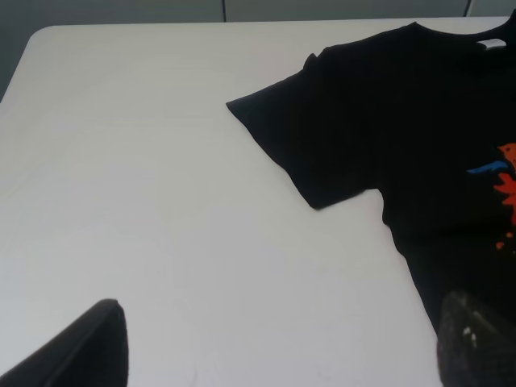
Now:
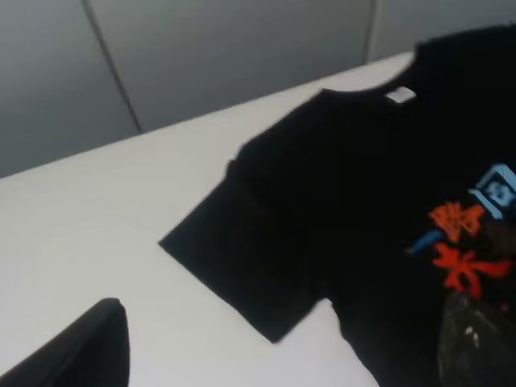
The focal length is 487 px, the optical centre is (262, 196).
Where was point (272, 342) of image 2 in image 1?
[313, 207]
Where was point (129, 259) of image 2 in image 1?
[195, 109]
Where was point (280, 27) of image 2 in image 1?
out of view
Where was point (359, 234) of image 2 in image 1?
[424, 145]
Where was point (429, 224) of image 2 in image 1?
[496, 155]
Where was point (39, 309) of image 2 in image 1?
[100, 123]
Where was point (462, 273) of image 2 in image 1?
out of view
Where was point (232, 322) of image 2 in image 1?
[278, 183]
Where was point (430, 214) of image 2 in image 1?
[500, 148]
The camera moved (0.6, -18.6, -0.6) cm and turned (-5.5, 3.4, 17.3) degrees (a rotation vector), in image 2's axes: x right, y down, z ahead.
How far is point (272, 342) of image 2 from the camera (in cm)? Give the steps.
In image 1: (313, 207)
Lens distortion: small
Corrected for the turn = (313, 207) rotated by (5.5, -3.4, -17.3) degrees = (278, 150)
Parallax in y = 150 - 342 = -192 px
Pixels from centre = 150 - 196 = -46 px
Depth = (focal length × move down - pixels from centre × move ahead) / parallax = (487 × (-18.6) - (-46) × (-0.6)) / (-192) = (-9058.2 - 27.6) / (-192) = -9085.8 / (-192) = 47.3 cm
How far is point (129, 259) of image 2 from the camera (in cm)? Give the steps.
In image 1: (195, 109)
Lens distortion: small
Corrected for the turn = (195, 109) rotated by (5.5, -3.4, -17.3) degrees = (133, 88)
Parallax in y = 88 - 259 = -171 px
Pixels from centre = 88 - 196 = -108 px
Depth = (focal length × move down - pixels from centre × move ahead) / parallax = (487 × (-18.6) - (-108) × (-0.6)) / (-171) = (-9058.2 - 64.8) / (-171) = -9123 / (-171) = 53.4 cm
